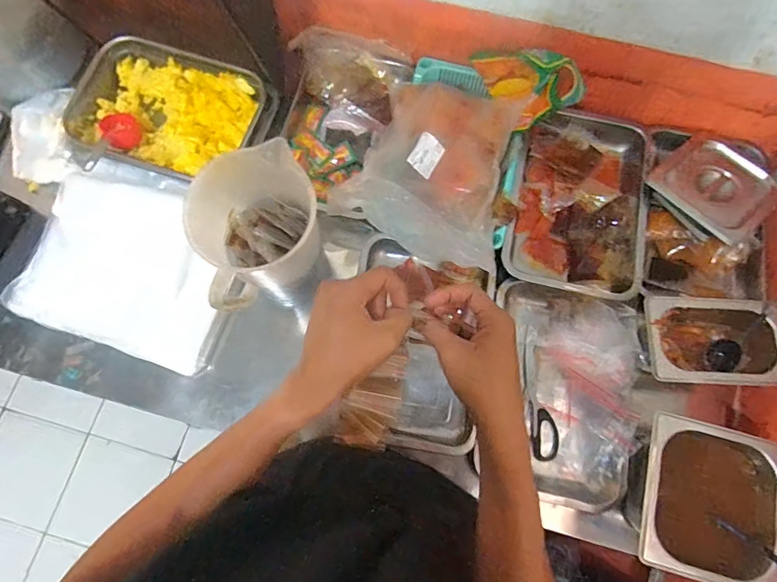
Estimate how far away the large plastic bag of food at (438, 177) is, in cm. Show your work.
Edge pixels: (447, 85), (413, 256)
True span ≈ 25.3 cm
Span in pixels = √((447 - 413)² + (256 - 85)²) = 174 px
Focal length ≈ 440 px
Distance = focal length × true span / span in pixels = 440 × 25.3 / 174 = 64.0 cm
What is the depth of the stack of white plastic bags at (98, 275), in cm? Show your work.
Edge pixels: (32, 254), (223, 321)
True span ≈ 31.3 cm
Span in pixels = √((223 - 32)² + (321 - 254)²) = 202 px
Distance = focal length × true span / span in pixels = 440 × 31.3 / 202 = 68.2 cm
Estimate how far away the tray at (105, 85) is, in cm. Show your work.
Edge pixels: (65, 133), (277, 100)
True span ≈ 35.1 cm
Span in pixels = √((277 - 65)² + (133 - 100)²) = 215 px
Distance = focal length × true span / span in pixels = 440 × 35.1 / 215 = 71.8 cm
